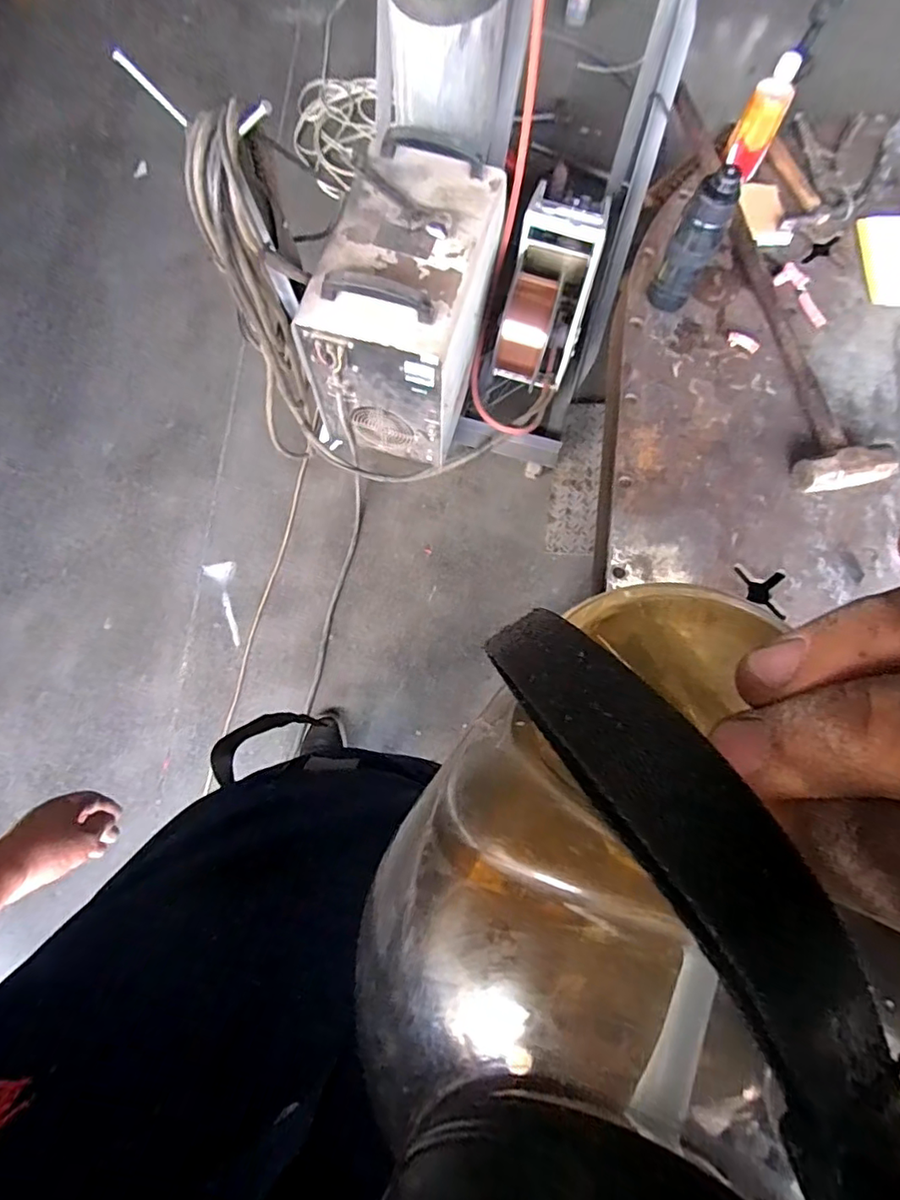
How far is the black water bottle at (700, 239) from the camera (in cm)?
95.5
